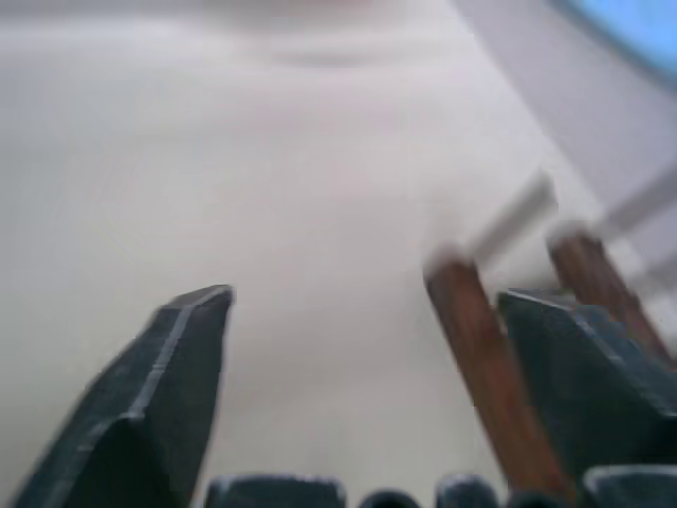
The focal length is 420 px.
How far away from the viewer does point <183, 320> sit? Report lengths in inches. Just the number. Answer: 2.9
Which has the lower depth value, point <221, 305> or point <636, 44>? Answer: point <221, 305>
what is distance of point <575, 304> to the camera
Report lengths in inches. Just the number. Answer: 3.1
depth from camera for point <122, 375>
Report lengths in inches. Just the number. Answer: 2.5
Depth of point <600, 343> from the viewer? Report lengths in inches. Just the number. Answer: 2.7
